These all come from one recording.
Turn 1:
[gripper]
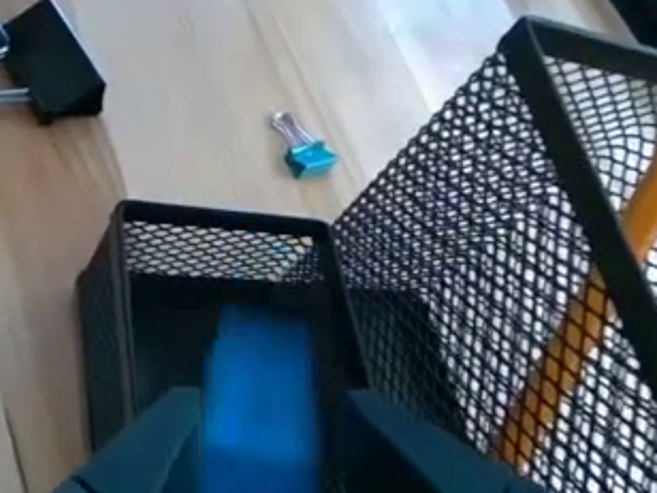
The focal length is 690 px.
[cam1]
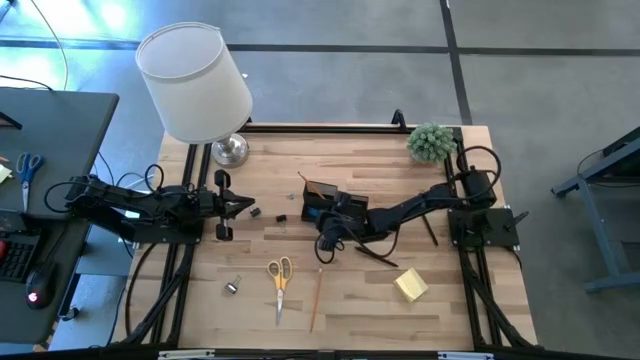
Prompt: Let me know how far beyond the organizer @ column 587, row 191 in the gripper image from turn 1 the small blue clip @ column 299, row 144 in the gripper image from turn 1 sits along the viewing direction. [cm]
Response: 12.2 cm

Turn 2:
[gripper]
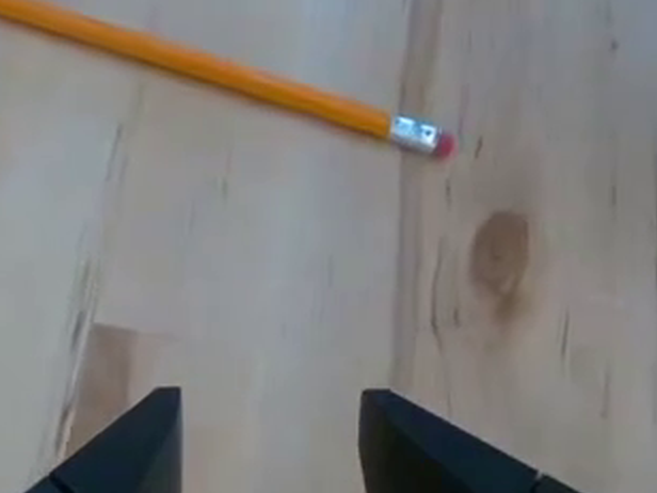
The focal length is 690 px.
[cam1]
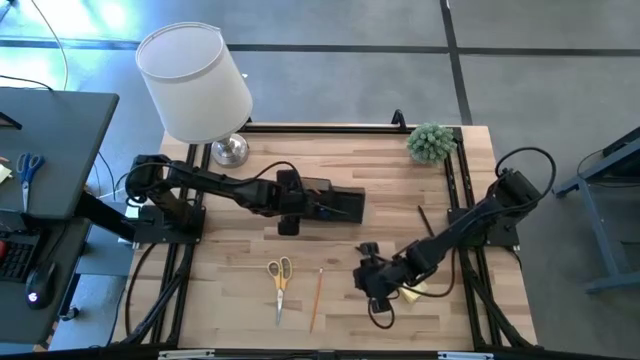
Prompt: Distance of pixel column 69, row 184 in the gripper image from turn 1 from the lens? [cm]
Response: 17.8 cm

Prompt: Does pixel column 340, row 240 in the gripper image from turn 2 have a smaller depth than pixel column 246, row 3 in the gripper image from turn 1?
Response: yes

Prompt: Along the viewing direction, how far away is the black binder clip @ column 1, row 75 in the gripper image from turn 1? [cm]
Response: 18.4 cm

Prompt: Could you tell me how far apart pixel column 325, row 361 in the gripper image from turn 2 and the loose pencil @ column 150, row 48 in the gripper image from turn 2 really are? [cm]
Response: 10.5 cm

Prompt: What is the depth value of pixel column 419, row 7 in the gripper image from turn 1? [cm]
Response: 31.7 cm

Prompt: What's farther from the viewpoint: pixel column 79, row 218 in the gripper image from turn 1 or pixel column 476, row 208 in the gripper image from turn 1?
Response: pixel column 79, row 218 in the gripper image from turn 1

